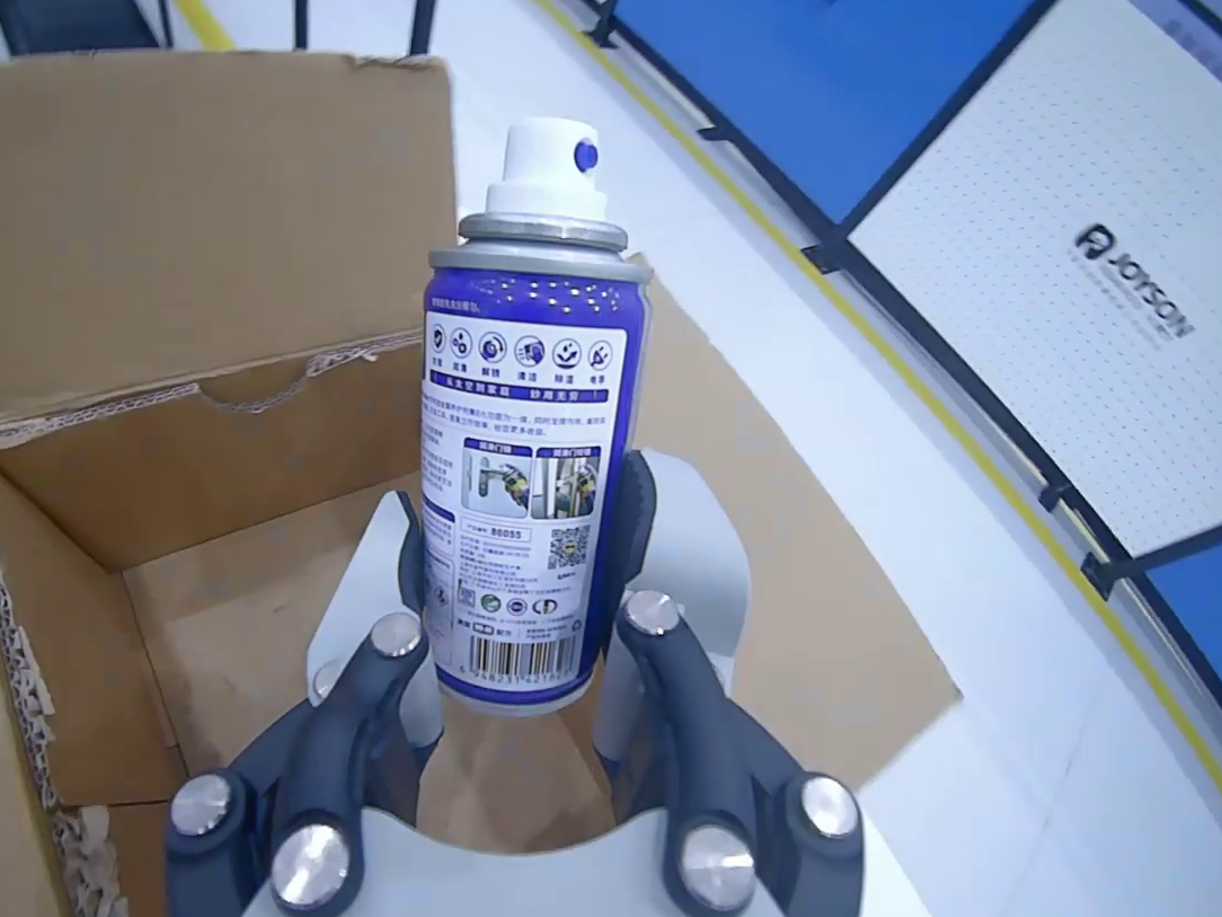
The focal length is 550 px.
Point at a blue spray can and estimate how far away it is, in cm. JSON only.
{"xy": [538, 316], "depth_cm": 8.5}
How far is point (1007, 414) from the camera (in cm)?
184.0
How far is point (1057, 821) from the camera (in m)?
1.195
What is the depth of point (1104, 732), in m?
1.370
